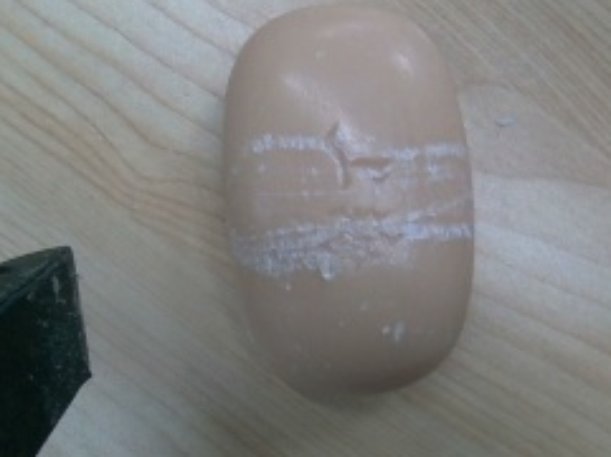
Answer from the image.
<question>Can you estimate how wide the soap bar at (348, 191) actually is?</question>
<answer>55 millimeters</answer>
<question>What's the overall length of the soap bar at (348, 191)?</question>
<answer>89 millimeters</answer>
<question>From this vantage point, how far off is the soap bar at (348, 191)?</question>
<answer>118 millimeters</answer>
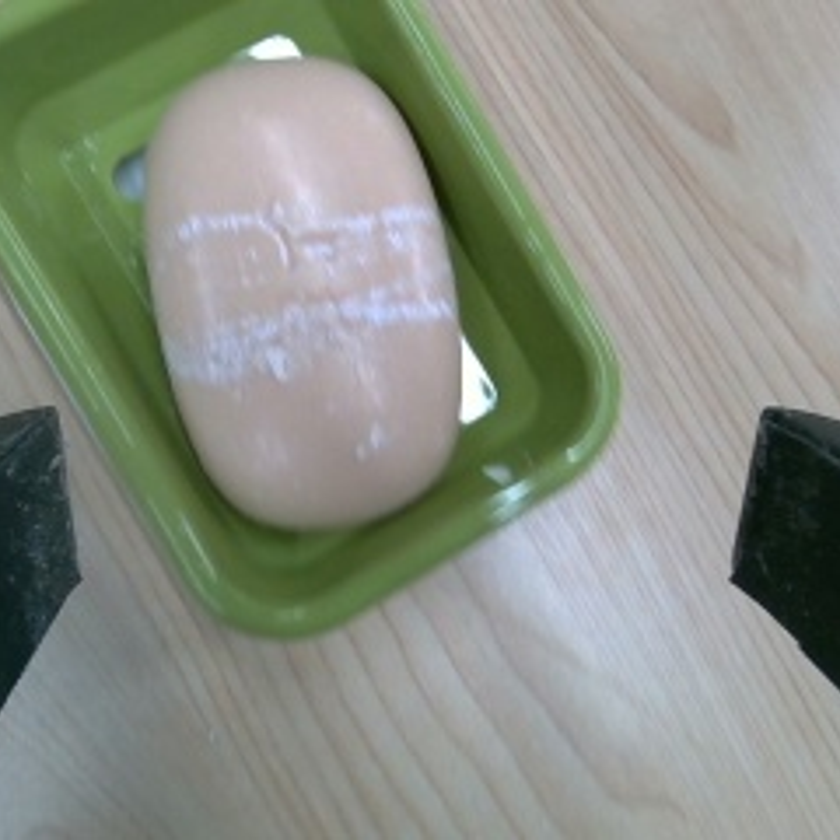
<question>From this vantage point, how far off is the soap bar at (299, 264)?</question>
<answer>126 millimeters</answer>
